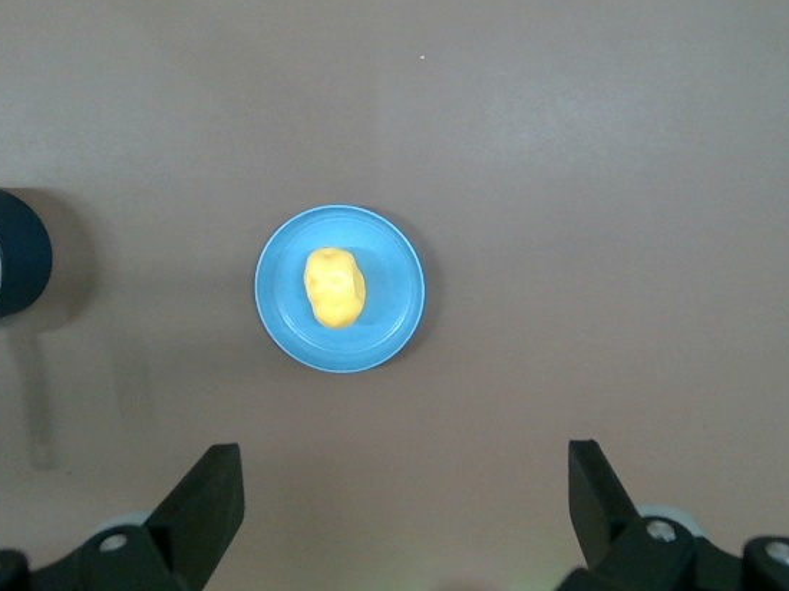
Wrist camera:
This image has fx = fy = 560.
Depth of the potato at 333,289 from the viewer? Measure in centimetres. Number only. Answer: 60.5
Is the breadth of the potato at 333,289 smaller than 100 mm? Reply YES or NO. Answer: YES.
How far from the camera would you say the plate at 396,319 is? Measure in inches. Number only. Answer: 25.7
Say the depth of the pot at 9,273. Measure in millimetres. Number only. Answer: 597
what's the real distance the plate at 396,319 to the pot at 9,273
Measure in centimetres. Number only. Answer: 42.4
